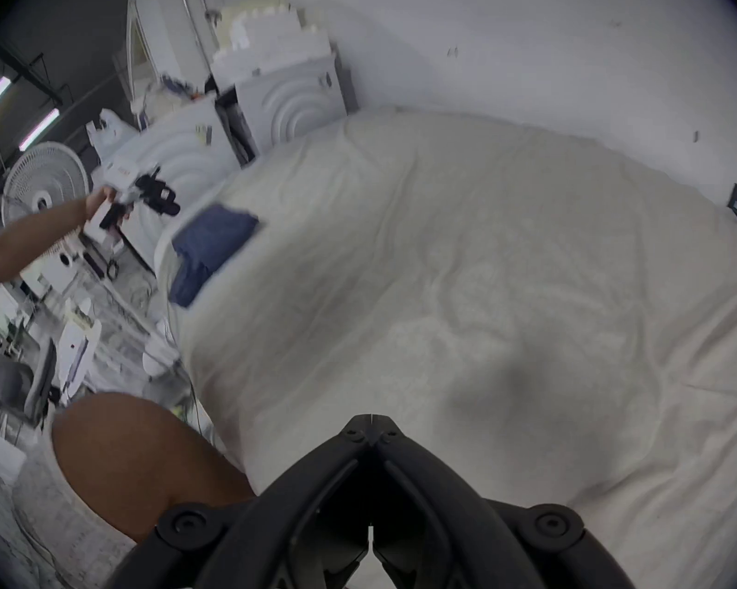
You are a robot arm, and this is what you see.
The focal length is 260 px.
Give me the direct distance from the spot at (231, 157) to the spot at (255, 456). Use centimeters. Close to 111.2 cm.
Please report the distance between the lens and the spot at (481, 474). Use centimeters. Looks like 16.1 cm.
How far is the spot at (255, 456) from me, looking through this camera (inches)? 8.4 in.
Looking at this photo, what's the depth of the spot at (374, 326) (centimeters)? It's 27.5 cm away.
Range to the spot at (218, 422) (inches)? 10.0 in.
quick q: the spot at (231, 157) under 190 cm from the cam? yes
